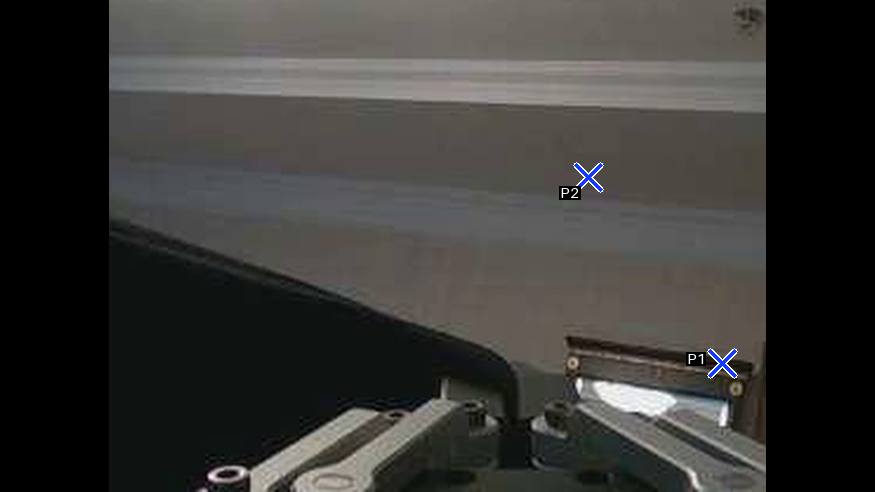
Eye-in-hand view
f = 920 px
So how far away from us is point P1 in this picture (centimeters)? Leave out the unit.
341

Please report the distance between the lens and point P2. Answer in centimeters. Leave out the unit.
362

